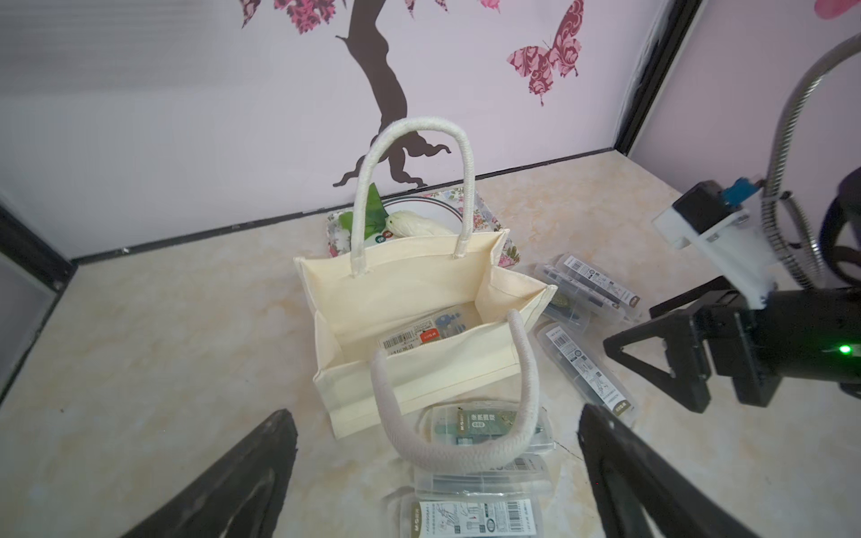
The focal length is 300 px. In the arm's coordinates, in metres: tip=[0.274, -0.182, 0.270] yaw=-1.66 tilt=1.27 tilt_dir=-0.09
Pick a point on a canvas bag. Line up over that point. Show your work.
Canvas bag: pixel (375, 288)
Where the gripper would land: (430, 534)
Gap right in the image ~ -0.066 m
Gap up in the image ~ 0.196 m
Image right, in the arm's axes = (cos(yaw), sin(yaw)) = (cos(-1.66), sin(-1.66)) = (-0.089, -0.996)
Image up, in the arm's axes = (-sin(yaw), cos(yaw)) = (0.996, -0.089)
Move = gap right * image right + gap up * image up = -0.066 * (-0.089, -0.996) + 0.196 * (0.996, -0.089) = (0.201, 0.048) m
New position = tip + move = (0.274, -0.182) + (0.201, 0.048) = (0.475, -0.134) m
Distance to move = sqrt(0.201**2 + 0.048**2) = 0.207 m
Already lined up (within 0.02 m)? 0.207 >= 0.02, so no
